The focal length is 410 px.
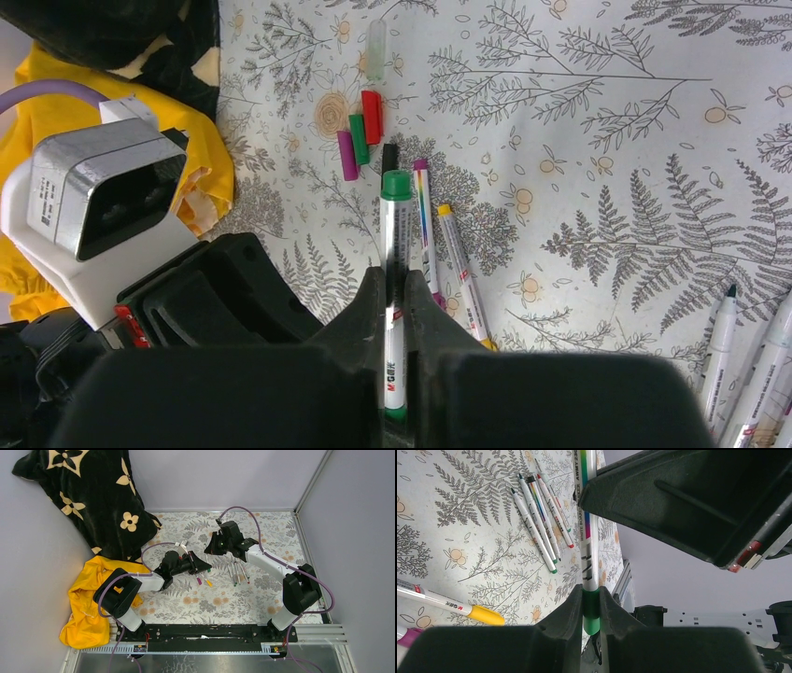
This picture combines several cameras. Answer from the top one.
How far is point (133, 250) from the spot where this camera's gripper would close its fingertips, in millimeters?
109

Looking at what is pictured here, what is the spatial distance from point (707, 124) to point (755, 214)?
0.173ft

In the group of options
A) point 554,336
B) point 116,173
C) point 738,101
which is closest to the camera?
point 116,173

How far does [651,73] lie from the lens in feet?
0.729

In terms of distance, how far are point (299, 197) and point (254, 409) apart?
0.354 meters

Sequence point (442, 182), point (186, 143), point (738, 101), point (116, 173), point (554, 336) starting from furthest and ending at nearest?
point (442, 182), point (554, 336), point (738, 101), point (186, 143), point (116, 173)

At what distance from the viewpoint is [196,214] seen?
424mm

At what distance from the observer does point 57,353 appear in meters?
0.178

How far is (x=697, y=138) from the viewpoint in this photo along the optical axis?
214 millimetres

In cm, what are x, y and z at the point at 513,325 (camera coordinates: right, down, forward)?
(7.9, 6.7, 28.0)

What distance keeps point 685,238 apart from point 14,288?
0.697 m

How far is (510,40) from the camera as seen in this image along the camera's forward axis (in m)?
0.260

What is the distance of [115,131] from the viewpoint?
142mm

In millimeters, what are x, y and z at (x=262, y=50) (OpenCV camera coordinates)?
(-130, -170, 382)

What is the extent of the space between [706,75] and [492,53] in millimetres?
121

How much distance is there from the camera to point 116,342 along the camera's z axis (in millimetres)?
146

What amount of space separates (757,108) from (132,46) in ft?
1.605

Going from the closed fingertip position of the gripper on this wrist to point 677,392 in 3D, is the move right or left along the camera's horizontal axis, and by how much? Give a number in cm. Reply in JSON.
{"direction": "right", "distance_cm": 2.3}

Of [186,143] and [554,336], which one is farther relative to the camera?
[554,336]

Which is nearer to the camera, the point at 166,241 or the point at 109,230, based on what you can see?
the point at 109,230

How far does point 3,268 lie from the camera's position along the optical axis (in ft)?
1.597

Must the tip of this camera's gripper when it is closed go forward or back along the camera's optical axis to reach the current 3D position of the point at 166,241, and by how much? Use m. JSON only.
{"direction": "forward", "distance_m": 0.029}

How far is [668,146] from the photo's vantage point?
8.73 inches

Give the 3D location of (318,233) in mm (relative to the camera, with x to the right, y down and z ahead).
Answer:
(-75, 5, 370)

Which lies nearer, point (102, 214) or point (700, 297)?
point (102, 214)

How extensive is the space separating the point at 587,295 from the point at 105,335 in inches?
9.79

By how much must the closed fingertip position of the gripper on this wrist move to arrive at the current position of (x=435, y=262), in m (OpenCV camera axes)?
(0.028, 0.007, 0.154)
